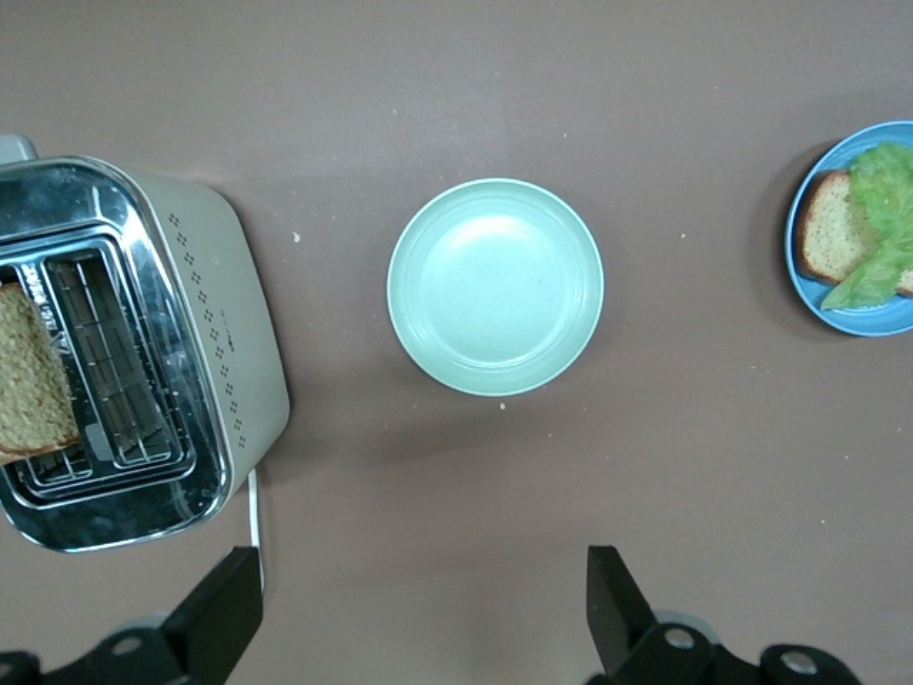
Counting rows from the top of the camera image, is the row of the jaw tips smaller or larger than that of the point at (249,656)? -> Smaller
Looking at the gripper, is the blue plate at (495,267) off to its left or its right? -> Right
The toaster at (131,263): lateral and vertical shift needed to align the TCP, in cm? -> Left: 18.9 cm / up: 9.9 cm
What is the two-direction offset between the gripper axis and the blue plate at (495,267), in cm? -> Right: 4.2 cm / up: 10.7 cm
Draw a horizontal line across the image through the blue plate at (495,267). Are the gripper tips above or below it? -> Below
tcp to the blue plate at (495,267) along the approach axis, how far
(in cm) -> ~36.7 cm
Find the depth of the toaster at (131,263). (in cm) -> ~33.3 cm
